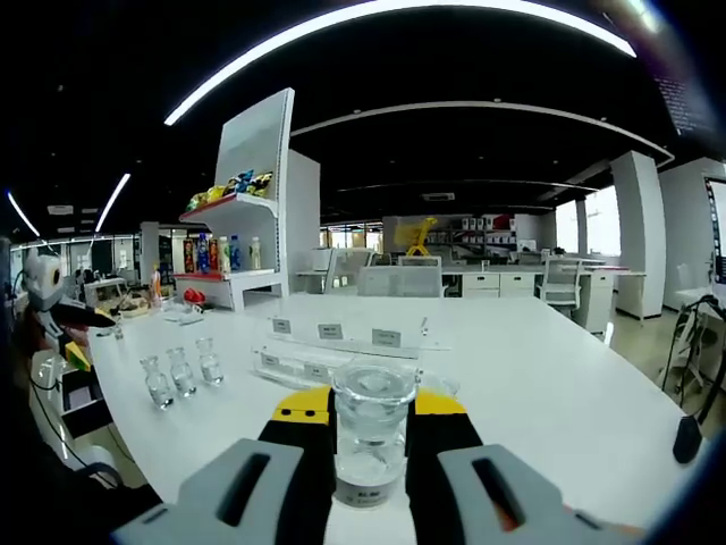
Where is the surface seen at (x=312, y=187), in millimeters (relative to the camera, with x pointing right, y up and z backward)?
(-996, 1414, -3696)

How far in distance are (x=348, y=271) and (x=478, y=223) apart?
4897 mm

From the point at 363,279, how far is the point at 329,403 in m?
1.265

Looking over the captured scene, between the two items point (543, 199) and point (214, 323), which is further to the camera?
point (543, 199)

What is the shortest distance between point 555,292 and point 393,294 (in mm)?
1953

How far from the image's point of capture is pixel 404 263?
2434mm

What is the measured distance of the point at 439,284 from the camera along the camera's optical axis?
4.012 feet

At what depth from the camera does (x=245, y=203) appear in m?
1.033

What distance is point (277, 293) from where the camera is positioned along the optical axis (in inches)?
52.27

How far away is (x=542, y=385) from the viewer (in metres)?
0.326

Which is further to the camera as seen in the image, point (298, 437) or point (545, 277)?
point (545, 277)

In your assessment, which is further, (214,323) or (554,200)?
(554,200)

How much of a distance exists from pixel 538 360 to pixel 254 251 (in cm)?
131.6

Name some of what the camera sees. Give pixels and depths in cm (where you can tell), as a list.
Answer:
- clear acrylic reagent rack [329, 346]
- white table [546, 385]: 32.2 cm
- clear glass reagent bottle [371, 437]

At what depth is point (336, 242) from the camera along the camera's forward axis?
5804 millimetres

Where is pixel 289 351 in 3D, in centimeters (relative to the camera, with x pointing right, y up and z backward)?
(-16.5, -15.4, -43.8)

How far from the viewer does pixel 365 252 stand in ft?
6.152

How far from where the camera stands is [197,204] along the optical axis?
118.0 centimetres
